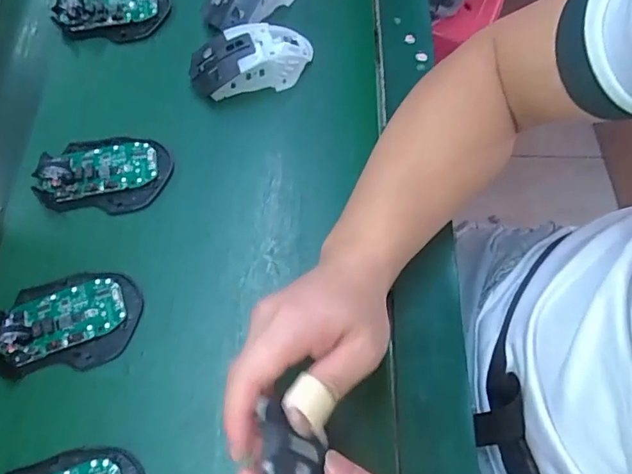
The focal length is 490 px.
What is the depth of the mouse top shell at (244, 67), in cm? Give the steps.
Opposite edges: (189, 69), (313, 50)
Real size ≈ 11.7 cm
Apparent size = √((313 - 189)² + (69 - 50)²) = 125 px
Distance = focal length × real size / apparent size = 490 × 11.7 / 125 = 45.9 cm
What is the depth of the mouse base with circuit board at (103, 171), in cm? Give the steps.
Opposite edges: (31, 175), (172, 174)
Real size ≈ 12.4 cm
Apparent size = √((172 - 31)² + (175 - 174)²) = 141 px
Distance = focal length × real size / apparent size = 490 × 12.4 / 141 = 43.1 cm
